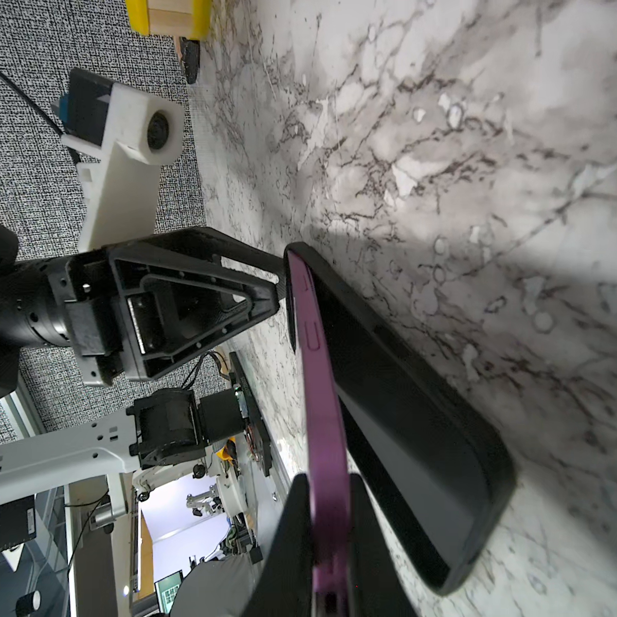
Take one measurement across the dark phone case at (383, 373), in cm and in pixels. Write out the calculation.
Physical span ≈ 13.4 cm
Opposite edges: (312, 248), (482, 547)
Span in the image = √((482 - 312)² + (547 - 248)²) = 344 px
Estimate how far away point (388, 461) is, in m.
0.13
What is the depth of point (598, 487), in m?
0.07
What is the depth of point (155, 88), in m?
0.59
